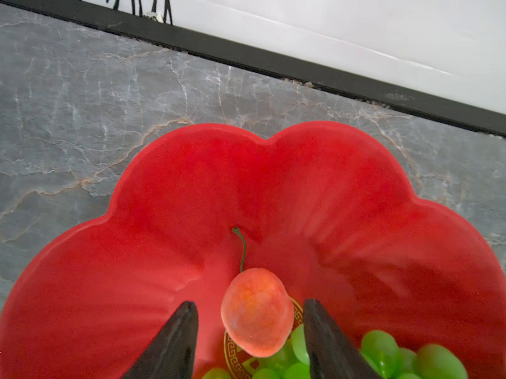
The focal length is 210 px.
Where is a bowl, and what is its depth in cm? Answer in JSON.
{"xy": [182, 184], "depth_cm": 12.1}
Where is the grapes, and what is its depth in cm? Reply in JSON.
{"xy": [380, 349], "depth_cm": 11.4}
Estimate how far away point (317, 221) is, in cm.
14.7
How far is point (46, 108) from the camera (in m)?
0.161
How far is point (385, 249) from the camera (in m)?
0.137
